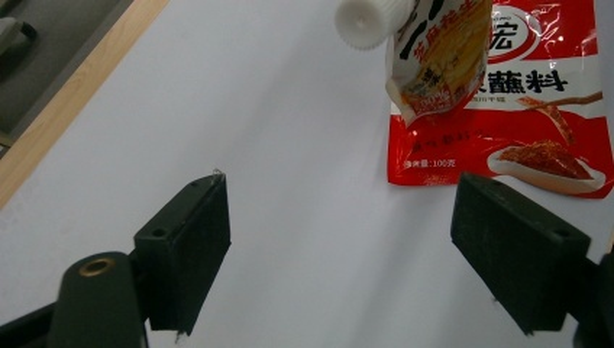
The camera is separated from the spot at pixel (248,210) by 27.6 cm.
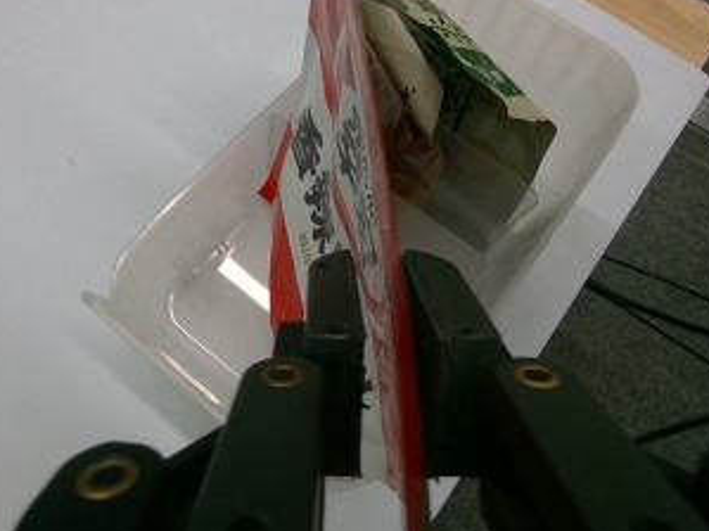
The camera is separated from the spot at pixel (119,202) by 28.8 cm.
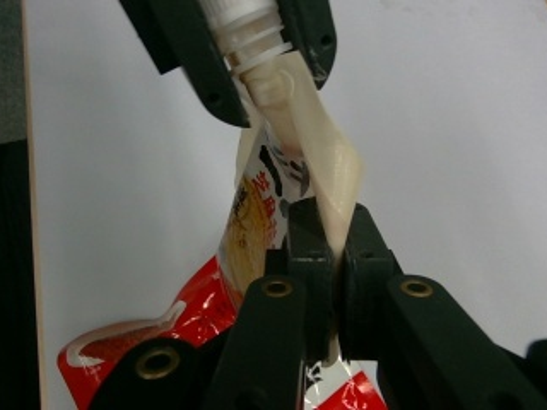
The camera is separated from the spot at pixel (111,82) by 30.2 cm.
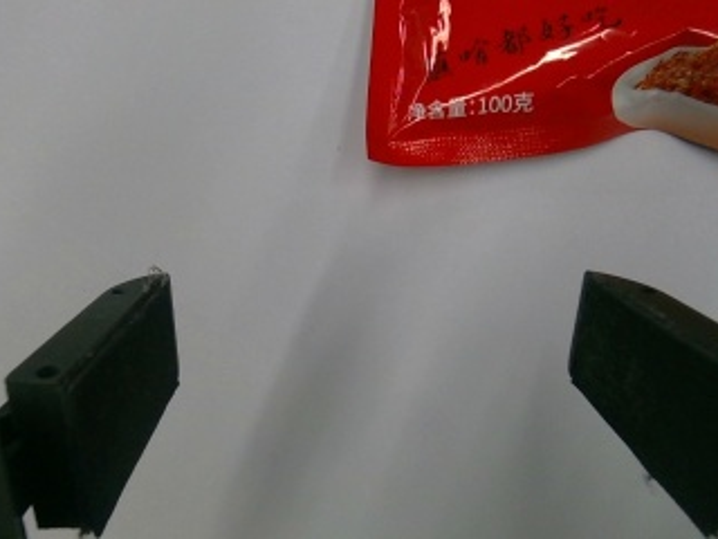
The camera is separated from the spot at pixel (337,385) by 15.9 cm.
